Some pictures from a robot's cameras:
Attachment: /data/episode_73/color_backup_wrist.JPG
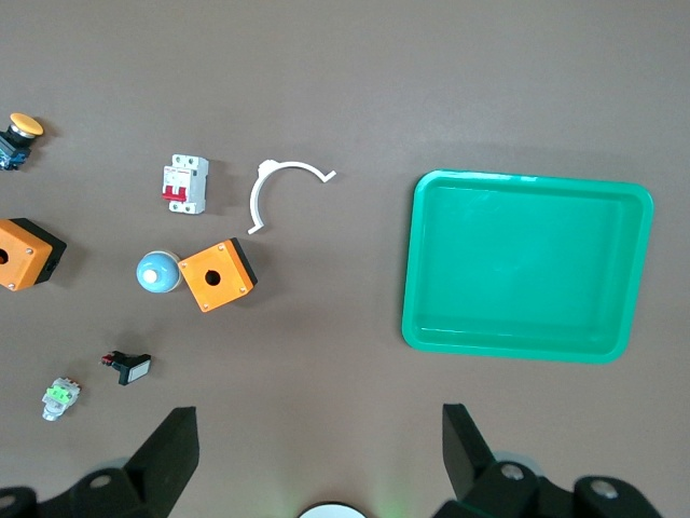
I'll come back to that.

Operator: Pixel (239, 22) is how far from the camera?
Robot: 56.6 cm.
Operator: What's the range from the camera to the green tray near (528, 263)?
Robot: 61.5 cm.
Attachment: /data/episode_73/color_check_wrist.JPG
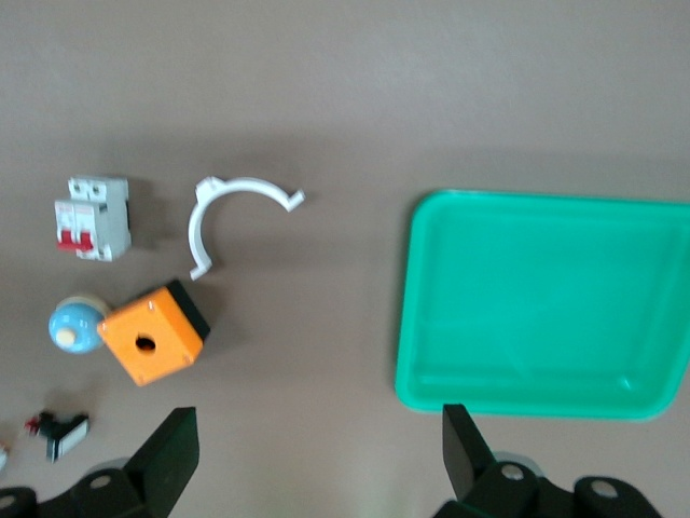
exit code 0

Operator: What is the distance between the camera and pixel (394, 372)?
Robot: 51.3 cm.
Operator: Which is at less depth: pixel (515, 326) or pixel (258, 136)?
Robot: Pixel (258, 136).
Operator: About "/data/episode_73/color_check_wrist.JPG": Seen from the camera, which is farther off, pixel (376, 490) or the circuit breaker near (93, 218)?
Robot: Pixel (376, 490).
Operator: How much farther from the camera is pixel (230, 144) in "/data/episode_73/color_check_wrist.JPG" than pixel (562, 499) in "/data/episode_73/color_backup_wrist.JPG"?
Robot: 31.8 cm.
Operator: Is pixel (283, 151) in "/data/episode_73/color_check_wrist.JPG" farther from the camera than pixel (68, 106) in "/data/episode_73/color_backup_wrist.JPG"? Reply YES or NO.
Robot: NO.
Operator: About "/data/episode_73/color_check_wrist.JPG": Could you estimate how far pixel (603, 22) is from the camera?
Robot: 37.9 cm.
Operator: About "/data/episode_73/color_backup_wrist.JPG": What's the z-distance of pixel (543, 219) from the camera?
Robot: 60.3 cm.
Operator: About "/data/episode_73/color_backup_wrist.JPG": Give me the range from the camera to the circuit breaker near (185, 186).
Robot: 54.7 cm.
